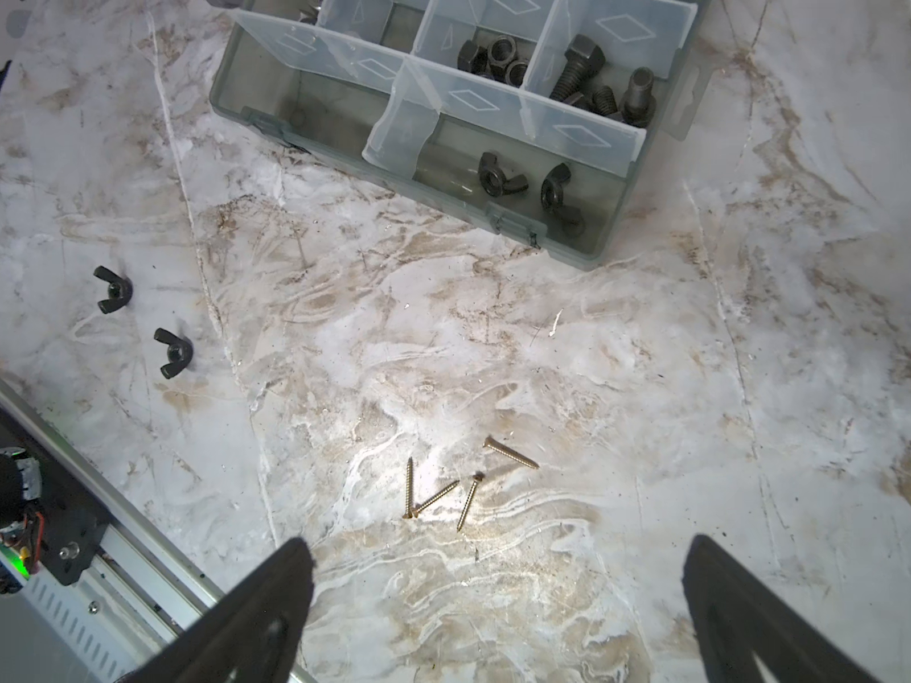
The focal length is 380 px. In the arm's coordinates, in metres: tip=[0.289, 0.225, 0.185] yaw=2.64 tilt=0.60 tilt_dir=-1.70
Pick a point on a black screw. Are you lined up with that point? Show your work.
Black screw: at (585, 55)
Spot straight below the gripper: (557, 441)
Error right in the image: about 0.025 m
Error up in the image: about 0.226 m
Image right, in the arm's axes = (cos(yaw), sin(yaw)) = (cos(2.64), sin(2.64)) = (-0.877, 0.481)
Image up, in the arm's axes = (-sin(yaw), cos(yaw)) = (-0.481, -0.877)
Move = error right * image right + error up * image up = 0.025 * (-0.877, 0.481) + 0.226 * (-0.481, -0.877) = (-0.131, -0.186) m
New position = tip + move = (0.289, 0.225) + (-0.131, -0.186) = (0.158, 0.039) m
Length of the move = sqrt((-0.131)^2 + (-0.186)^2) = 0.228 m
Lined up (within 0.02 m)? 0.228 >= 0.02, so no
